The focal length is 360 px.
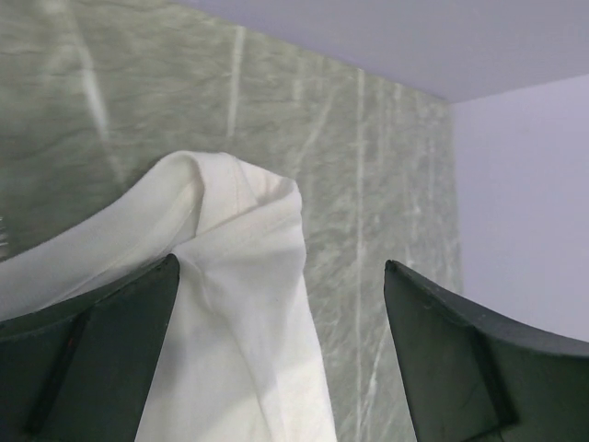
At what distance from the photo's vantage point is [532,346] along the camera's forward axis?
62mm

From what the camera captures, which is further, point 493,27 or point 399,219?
point 399,219

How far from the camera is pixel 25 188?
11.3 cm

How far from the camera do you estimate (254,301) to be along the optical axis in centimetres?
18.2

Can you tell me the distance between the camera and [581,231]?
528mm

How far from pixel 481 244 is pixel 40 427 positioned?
0.653 meters

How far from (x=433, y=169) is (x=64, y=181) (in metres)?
0.455

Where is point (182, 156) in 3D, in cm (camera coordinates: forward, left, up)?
(15.2, 4.7, 2.8)

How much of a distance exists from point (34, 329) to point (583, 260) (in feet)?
2.197

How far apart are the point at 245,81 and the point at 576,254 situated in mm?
580

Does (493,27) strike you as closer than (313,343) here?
No

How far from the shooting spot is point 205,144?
0.564 feet

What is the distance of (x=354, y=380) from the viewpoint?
0.285 m

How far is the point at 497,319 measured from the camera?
0.086m

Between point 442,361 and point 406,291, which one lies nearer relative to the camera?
point 442,361

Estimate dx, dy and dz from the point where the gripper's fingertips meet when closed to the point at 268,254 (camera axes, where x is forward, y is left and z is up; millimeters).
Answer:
(39, 7, 1)

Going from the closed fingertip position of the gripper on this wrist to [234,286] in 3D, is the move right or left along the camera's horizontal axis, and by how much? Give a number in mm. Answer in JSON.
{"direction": "left", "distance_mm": 22}

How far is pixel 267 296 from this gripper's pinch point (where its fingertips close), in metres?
0.045

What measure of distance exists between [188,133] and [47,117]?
5.7cm

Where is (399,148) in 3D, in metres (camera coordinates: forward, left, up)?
(0.383, -0.114, 0.079)

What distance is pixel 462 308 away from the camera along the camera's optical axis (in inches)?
3.65

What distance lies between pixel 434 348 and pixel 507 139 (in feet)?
1.905

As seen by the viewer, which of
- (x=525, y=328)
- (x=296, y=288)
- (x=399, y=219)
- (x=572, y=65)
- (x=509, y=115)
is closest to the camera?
(x=525, y=328)

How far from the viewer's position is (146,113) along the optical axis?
0.148 m

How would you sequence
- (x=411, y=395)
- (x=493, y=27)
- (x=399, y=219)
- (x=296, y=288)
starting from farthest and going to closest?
(x=399, y=219) → (x=493, y=27) → (x=296, y=288) → (x=411, y=395)

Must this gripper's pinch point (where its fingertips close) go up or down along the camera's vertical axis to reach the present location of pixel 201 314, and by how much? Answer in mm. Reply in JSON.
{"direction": "down", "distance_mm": 24}

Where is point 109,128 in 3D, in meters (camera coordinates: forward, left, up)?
(0.135, 0.069, 0.036)
